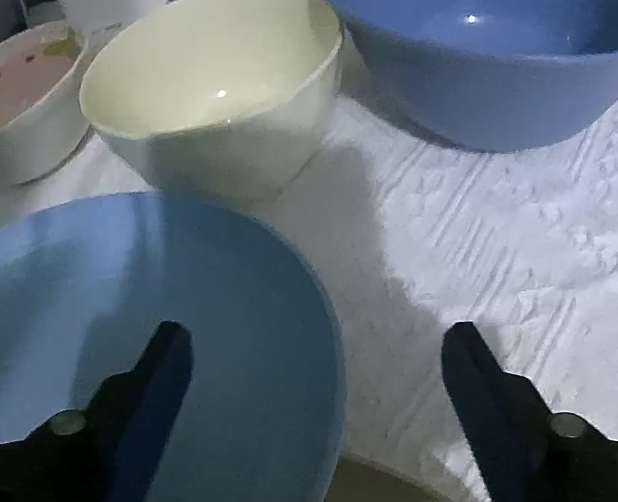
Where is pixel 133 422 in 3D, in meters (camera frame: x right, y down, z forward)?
(-0.032, 0.032, 0.079)

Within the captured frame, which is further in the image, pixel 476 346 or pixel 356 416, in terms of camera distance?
pixel 356 416

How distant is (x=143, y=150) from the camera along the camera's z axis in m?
0.168

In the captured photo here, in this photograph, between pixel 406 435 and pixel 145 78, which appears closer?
pixel 406 435

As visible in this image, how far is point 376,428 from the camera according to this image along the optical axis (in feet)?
0.516

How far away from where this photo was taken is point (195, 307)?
178mm

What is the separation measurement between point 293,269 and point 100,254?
0.093 meters

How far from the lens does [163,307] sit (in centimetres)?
18.5

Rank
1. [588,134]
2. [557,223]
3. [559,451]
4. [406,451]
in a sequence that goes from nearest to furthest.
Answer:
[559,451] < [406,451] < [557,223] < [588,134]

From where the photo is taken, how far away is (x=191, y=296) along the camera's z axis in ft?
0.590

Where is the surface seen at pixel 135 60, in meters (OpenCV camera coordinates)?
(-0.088, -0.095, 0.217)

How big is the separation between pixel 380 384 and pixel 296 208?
0.089 m

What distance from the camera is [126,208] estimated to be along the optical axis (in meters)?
0.192

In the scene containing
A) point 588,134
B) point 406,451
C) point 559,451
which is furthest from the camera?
point 588,134

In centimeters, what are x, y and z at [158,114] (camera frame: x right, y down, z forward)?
(-7.8, -7.0, 23.3)

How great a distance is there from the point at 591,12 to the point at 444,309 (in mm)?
177

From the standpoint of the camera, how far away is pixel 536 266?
0.179 metres

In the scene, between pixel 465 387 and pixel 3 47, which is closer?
pixel 465 387

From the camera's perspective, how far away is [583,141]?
0.686 ft

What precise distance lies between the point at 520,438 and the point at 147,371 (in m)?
0.072

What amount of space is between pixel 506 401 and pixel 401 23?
0.689ft

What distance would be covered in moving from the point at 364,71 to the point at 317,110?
0.102 m

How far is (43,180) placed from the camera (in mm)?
256
